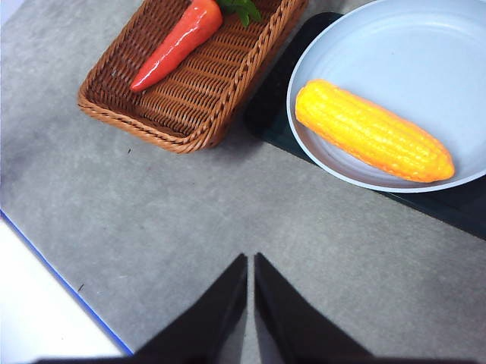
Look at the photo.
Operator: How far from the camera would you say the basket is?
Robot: About 0.38 m.
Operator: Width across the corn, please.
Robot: About 0.04 m.
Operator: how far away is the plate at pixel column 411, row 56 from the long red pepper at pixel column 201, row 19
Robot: About 0.22 m.
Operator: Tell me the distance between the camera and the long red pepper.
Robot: About 0.38 m.
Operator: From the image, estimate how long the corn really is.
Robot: About 0.13 m.
